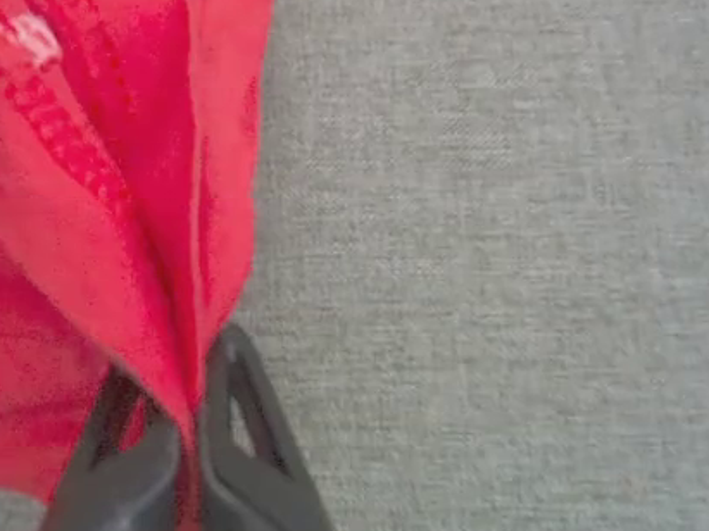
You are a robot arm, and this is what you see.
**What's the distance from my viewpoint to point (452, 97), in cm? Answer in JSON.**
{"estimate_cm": 16.4}

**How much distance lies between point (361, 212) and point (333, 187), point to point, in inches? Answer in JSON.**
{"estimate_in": 0.3}

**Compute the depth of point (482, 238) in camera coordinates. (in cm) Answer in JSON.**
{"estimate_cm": 15.7}

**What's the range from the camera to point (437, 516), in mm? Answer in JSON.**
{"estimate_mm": 144}

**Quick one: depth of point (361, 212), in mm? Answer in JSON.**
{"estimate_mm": 157}

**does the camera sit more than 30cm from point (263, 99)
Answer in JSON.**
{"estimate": false}

